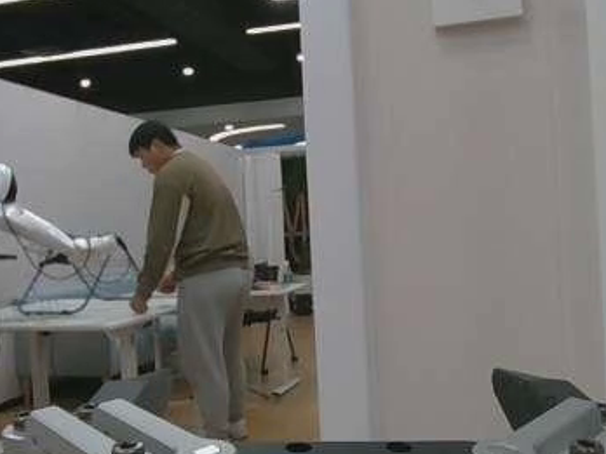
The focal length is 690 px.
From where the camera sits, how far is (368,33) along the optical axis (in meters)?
0.71

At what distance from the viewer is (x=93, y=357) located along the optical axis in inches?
174.98

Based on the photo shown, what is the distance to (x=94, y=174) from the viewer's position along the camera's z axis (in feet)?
16.81

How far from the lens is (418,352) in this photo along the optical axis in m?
0.70

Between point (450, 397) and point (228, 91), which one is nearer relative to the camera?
point (450, 397)

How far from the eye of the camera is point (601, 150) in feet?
1.39

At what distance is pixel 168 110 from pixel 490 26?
6497 mm

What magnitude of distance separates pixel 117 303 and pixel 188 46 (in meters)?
4.01

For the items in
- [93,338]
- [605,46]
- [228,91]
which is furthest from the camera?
[228,91]

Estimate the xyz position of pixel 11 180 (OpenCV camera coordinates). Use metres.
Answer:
(-1.214, -0.196, 2.848)

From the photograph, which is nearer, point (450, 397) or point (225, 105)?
point (450, 397)

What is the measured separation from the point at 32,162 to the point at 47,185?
0.627 ft

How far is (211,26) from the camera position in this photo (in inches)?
268.54

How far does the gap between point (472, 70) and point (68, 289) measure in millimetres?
3300

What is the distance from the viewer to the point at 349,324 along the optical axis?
0.71 metres

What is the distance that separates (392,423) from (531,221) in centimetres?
25.0

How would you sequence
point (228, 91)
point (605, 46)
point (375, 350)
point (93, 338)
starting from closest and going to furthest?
point (605, 46) → point (375, 350) → point (93, 338) → point (228, 91)

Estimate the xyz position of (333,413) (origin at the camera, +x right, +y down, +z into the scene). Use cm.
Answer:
(3.2, 19.5, 72.0)

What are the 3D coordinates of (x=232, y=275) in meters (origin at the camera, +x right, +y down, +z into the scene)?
(-0.315, 0.217, 3.067)

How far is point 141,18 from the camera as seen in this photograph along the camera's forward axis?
6.88 metres

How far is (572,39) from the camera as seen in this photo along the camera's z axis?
0.51 meters

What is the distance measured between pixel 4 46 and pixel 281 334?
4407 mm

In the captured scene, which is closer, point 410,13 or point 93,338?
point 410,13
